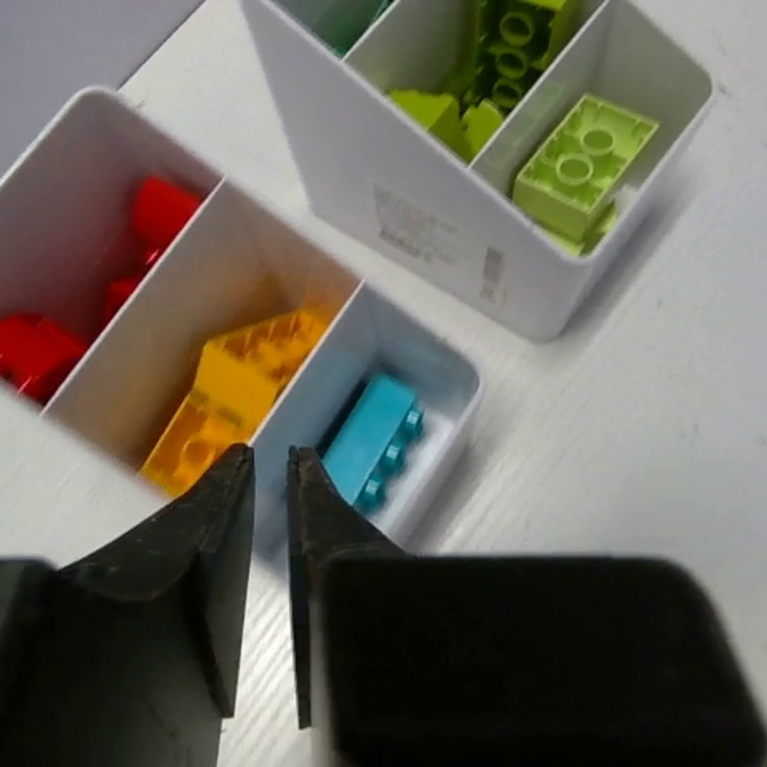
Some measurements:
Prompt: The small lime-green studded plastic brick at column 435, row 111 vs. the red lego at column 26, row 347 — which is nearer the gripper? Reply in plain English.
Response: the red lego

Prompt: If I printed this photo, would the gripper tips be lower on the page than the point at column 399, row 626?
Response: no

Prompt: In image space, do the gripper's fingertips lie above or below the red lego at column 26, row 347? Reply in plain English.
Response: The gripper's fingertips appear below the red lego at column 26, row 347 in the image.

